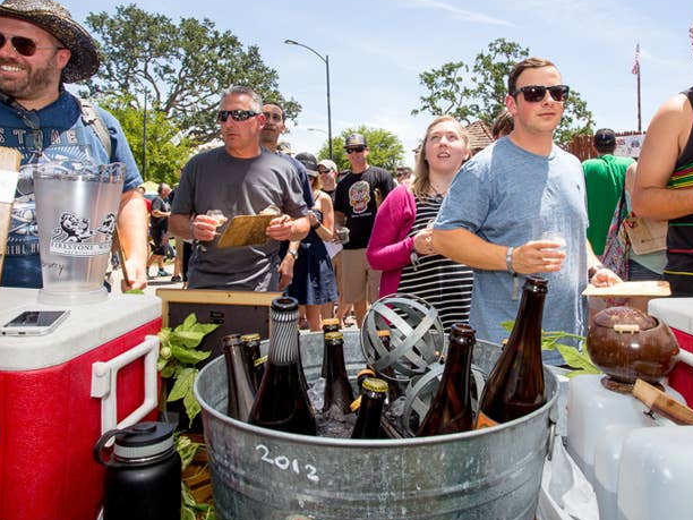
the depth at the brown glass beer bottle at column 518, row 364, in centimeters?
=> Roughly 97.1 centimeters.
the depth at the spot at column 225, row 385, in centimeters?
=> Roughly 95.3 centimeters.
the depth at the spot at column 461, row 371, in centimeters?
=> Roughly 90.8 centimeters.
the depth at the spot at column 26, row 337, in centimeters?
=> Roughly 82.8 centimeters.
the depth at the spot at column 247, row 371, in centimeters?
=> Roughly 96.6 centimeters.
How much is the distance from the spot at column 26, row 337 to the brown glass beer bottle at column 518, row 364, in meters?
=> Close to 0.645 meters.
